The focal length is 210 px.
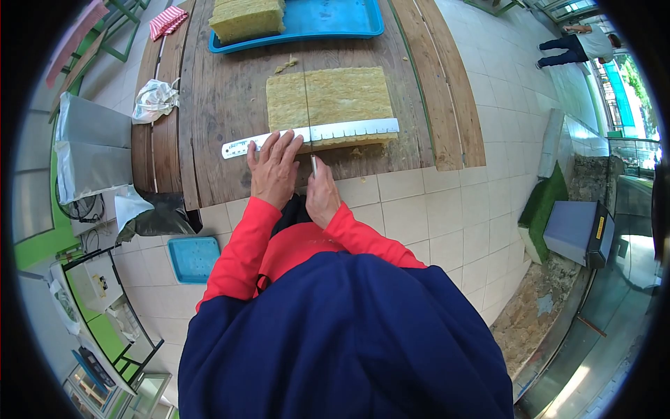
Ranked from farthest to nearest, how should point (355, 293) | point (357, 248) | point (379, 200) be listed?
point (379, 200) → point (357, 248) → point (355, 293)

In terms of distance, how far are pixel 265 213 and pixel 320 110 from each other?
0.200m

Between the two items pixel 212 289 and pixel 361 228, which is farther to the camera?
pixel 361 228

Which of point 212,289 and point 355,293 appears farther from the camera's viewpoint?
point 212,289

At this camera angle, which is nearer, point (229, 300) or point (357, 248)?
point (229, 300)

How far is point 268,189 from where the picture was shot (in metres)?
0.326

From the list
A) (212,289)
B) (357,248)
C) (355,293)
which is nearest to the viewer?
(355,293)

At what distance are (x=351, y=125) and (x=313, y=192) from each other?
0.136 m

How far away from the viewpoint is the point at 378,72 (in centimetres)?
34.9

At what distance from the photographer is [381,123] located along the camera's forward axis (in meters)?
0.365

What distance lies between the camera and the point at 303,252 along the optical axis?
39.7 cm

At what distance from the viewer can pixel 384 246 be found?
35.9cm

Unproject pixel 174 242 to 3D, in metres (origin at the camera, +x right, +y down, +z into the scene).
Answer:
(-1.055, 0.193, 1.046)

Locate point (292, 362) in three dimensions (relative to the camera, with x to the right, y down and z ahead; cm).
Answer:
(-4.6, 14.1, 16.2)

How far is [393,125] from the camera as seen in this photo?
1.208 ft

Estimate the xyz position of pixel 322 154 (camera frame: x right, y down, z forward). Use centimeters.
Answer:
(-3.9, -12.0, 42.9)

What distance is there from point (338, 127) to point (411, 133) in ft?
0.632

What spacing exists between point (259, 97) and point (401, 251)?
42.3cm

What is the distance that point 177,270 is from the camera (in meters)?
1.077

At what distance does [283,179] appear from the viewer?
1.080ft

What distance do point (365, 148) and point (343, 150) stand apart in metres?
0.049

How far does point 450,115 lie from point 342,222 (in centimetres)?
74.3

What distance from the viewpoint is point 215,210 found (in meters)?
1.140
